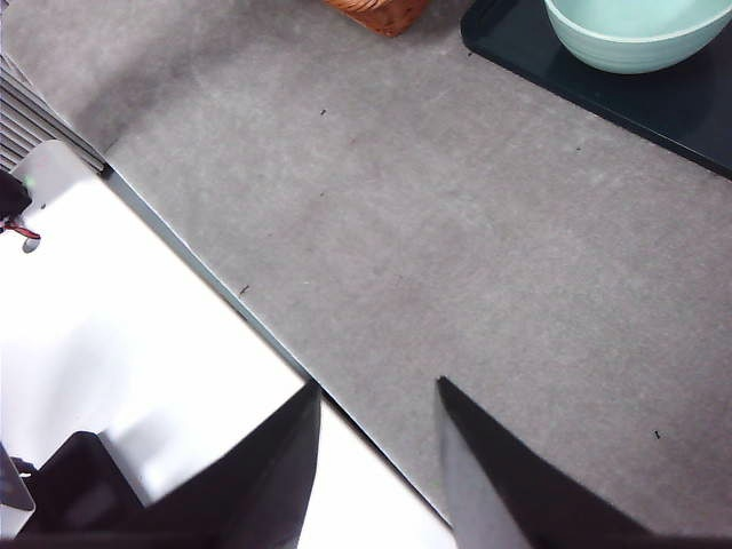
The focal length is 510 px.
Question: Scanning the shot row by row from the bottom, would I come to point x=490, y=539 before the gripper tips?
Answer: Yes

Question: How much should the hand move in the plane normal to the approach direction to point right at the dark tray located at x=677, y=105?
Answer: Right: 19.0 cm and up: 5.2 cm

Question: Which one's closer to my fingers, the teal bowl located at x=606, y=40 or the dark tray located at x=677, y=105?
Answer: Nearer: the teal bowl

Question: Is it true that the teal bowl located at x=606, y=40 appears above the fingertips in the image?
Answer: Yes

